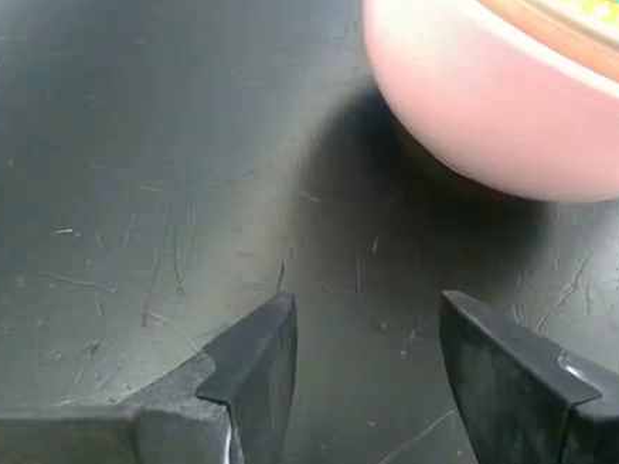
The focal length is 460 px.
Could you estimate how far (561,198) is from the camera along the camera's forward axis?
189 millimetres

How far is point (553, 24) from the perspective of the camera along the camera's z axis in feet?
0.455

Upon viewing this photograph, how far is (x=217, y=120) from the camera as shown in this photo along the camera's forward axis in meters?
0.219

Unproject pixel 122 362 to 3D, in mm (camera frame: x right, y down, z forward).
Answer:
(-62, 43, 153)

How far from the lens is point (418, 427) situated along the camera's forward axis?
6.39 inches

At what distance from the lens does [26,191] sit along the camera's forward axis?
17.7 cm

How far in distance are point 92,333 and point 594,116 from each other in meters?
0.181

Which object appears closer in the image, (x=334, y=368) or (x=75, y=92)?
(x=334, y=368)

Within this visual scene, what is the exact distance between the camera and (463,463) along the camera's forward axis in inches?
6.26

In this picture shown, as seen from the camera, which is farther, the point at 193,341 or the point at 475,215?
the point at 475,215

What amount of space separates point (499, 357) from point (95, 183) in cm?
16.6

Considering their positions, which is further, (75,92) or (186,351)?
(75,92)

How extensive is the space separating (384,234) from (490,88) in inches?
2.99

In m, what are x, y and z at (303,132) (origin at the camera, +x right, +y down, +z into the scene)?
(-0.003, -0.050, 0.229)

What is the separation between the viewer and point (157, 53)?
23.1 cm

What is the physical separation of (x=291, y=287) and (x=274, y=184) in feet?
0.166

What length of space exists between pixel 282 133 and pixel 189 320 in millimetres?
104

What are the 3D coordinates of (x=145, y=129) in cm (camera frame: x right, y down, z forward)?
(-7.2, -4.5, 20.5)

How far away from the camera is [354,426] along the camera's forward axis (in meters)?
0.158

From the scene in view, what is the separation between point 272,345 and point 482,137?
5.17 inches

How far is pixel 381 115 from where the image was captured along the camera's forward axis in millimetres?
251
